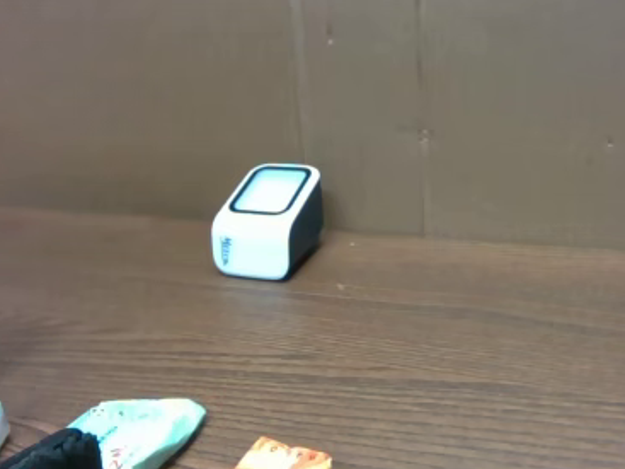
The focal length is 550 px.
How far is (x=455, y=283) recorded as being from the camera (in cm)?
52.7

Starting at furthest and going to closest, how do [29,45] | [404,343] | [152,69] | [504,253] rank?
[29,45], [152,69], [504,253], [404,343]

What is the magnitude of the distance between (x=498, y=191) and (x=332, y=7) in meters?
0.263

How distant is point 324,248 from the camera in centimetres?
64.1

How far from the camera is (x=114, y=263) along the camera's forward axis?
663 mm

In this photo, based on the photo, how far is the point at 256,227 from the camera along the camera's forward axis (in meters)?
0.563

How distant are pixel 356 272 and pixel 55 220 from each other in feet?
1.583

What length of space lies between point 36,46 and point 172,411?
24.68 inches

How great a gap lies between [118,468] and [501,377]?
257mm

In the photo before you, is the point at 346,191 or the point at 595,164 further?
the point at 346,191

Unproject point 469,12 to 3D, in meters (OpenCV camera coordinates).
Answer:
(0.154, -0.217, 0.533)

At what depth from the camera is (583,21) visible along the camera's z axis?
1.614ft

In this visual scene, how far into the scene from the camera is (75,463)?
0.303 feet

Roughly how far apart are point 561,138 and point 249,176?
0.336 meters

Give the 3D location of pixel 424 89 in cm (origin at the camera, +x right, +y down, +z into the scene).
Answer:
(12.0, -15.3, 58.1)

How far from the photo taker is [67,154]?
0.858m

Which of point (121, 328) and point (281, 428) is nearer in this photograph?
point (281, 428)

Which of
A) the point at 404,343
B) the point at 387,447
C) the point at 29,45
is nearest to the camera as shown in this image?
the point at 387,447

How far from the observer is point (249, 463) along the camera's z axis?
0.313m

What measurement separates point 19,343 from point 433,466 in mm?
384

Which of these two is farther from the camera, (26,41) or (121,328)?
(26,41)

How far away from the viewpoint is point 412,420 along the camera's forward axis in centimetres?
36.0

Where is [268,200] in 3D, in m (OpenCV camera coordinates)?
(-0.044, -0.035, 0.591)
